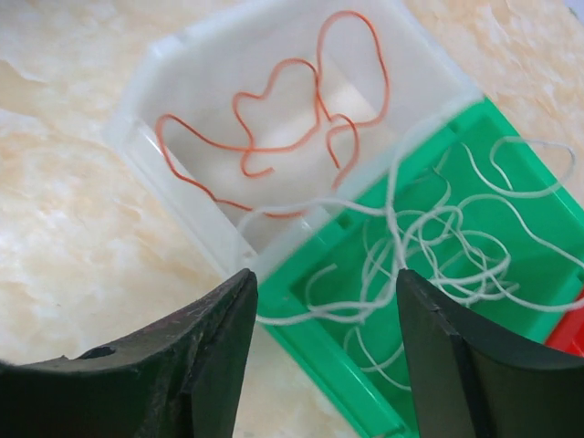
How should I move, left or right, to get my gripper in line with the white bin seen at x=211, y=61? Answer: Left
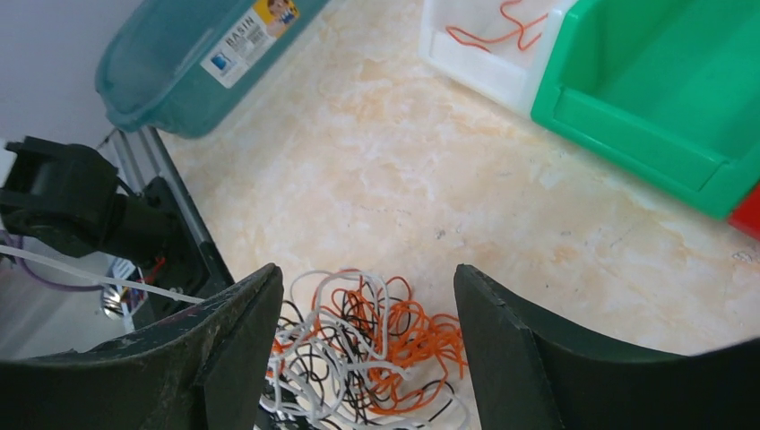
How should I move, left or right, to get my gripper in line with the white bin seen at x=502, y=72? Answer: Right
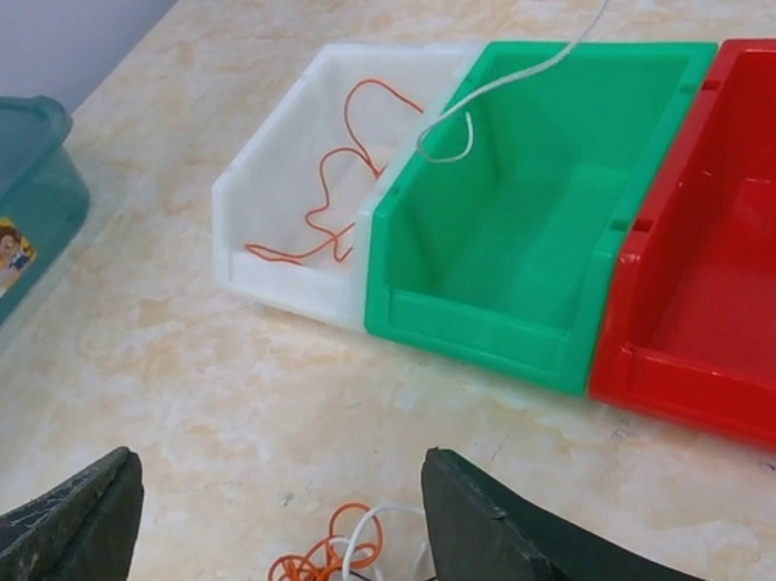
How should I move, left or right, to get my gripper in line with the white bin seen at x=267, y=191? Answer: Left
